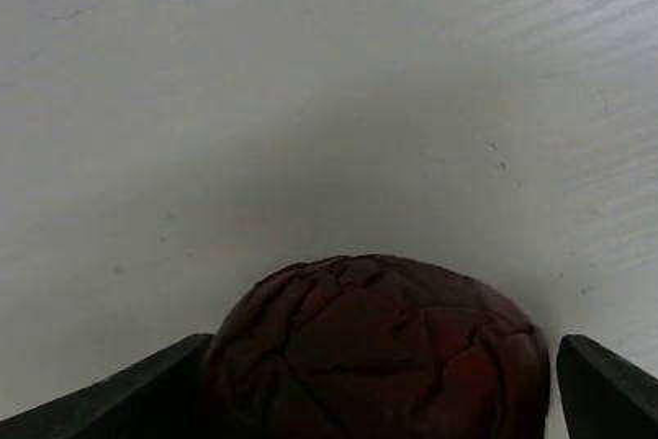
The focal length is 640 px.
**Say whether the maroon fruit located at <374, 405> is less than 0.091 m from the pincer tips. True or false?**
True.

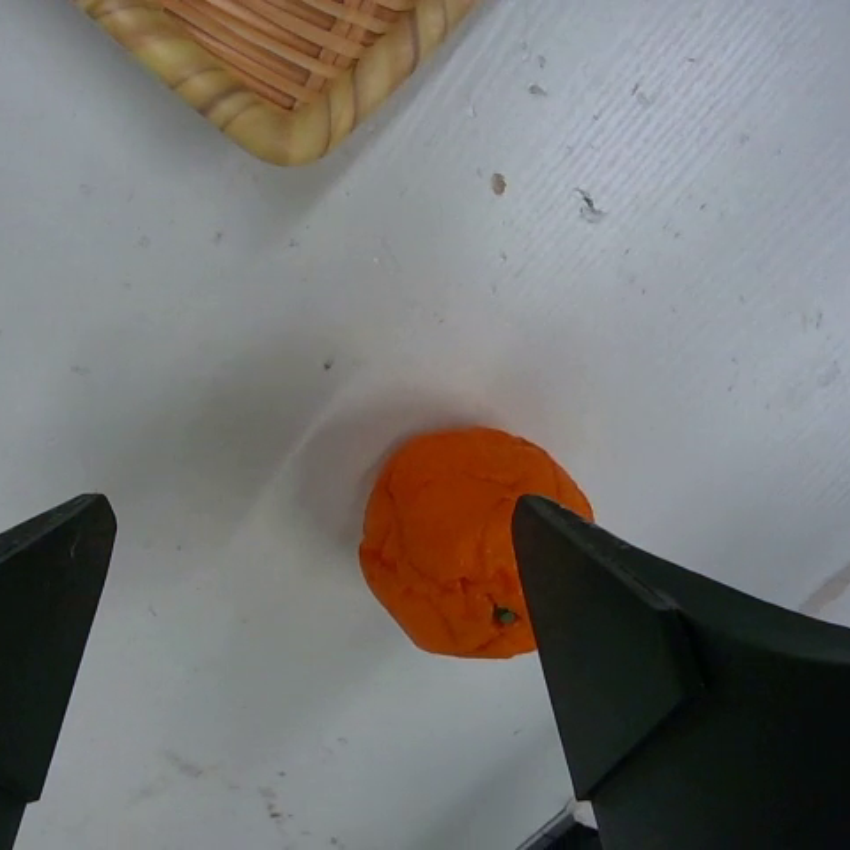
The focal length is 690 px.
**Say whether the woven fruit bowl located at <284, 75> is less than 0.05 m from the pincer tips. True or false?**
False.

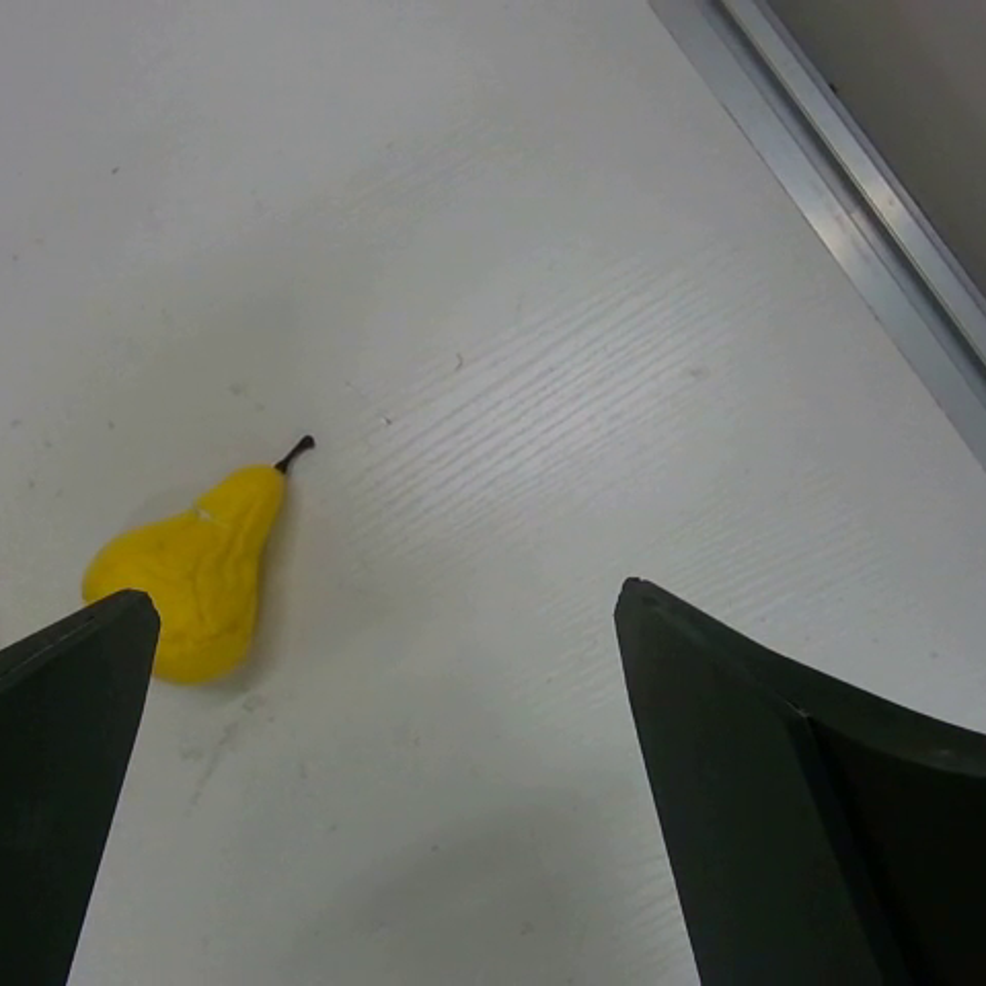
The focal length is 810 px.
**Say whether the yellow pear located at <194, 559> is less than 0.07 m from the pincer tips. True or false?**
False.

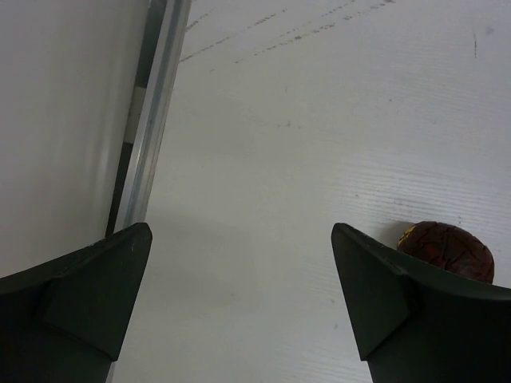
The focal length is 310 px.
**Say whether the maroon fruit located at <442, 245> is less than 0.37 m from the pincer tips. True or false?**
True.

